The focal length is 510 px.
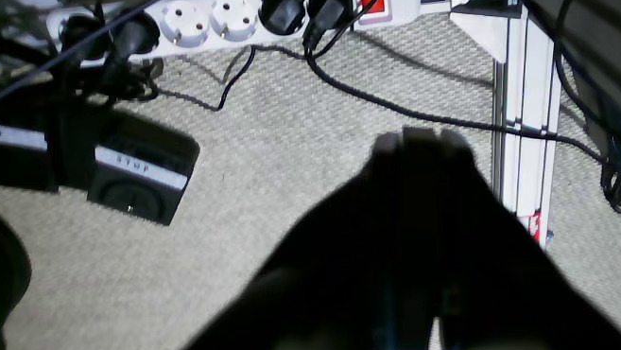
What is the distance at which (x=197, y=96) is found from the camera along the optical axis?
532mm

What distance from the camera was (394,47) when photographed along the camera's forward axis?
1.545 feet

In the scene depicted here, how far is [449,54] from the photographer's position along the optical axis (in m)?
0.466

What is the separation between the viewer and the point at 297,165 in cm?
56.5

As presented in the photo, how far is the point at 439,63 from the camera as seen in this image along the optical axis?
1.552 ft

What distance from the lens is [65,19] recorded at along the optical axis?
45.9cm

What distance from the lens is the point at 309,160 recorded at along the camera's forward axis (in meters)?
0.560
